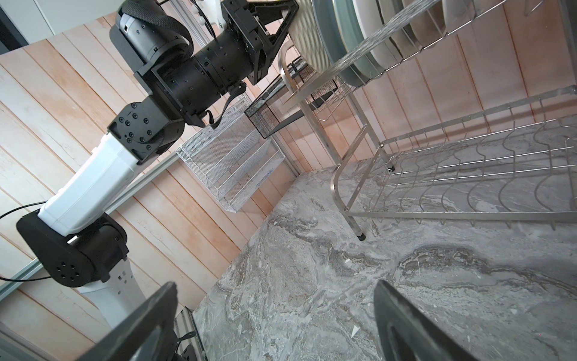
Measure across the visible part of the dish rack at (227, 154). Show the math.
Physical span ~ 30.1 cm
Edges: (203, 183), (260, 136)
Apparent span = sqrt((260 - 203)**2 + (183 - 136)**2) = 74 px
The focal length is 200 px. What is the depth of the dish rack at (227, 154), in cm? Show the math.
Distance from the camera = focal length * physical span / apparent span = 200 * 30.1 / 74 = 81.4 cm
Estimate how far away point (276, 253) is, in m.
0.650
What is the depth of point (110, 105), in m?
0.722
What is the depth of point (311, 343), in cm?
36.4
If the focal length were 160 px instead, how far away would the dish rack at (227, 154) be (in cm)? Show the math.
Distance from the camera = focal length * physical span / apparent span = 160 * 30.1 / 74 = 65.1 cm
